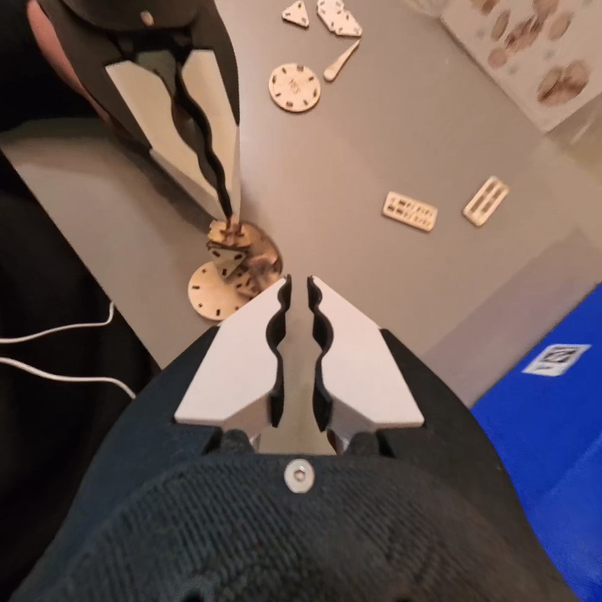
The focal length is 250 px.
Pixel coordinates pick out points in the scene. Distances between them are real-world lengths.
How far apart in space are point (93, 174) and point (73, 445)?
0.777ft

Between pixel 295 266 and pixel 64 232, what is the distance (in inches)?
8.11

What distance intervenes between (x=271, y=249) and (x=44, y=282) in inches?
7.51

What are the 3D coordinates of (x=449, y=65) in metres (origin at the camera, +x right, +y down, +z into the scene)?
(0.167, -0.266, 0.285)

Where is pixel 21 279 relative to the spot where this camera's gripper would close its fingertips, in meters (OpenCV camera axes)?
(-0.220, -0.002, 0.046)

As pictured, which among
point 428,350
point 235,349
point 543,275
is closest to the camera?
point 235,349

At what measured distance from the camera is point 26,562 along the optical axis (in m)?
0.19

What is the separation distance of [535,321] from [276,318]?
295 millimetres

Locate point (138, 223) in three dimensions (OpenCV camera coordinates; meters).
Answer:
(-0.148, -0.071, 0.231)

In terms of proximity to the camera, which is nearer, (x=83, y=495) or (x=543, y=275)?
(x=83, y=495)

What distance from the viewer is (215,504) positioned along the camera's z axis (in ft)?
0.15

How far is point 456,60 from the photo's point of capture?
0.940 ft

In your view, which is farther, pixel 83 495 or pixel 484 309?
pixel 484 309

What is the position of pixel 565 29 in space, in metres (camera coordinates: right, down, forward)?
(0.251, -0.258, 0.239)

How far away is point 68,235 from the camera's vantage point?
0.731 feet

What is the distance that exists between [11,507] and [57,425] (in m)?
0.06

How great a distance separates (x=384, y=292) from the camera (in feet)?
0.81

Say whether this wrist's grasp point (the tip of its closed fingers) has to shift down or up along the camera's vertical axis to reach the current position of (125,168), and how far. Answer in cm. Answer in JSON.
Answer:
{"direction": "up", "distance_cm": 10.9}

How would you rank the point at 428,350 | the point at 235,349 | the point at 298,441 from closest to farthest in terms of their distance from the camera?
the point at 235,349, the point at 298,441, the point at 428,350

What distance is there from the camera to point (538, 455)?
0.16 m

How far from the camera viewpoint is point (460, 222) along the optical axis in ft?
0.86

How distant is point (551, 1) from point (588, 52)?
2.30 inches

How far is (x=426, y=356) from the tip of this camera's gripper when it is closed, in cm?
16.5

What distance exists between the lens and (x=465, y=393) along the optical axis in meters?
0.24

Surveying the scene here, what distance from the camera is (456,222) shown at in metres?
0.26

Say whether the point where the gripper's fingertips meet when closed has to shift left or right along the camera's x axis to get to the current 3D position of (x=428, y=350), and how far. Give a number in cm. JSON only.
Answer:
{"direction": "right", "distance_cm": 12.3}
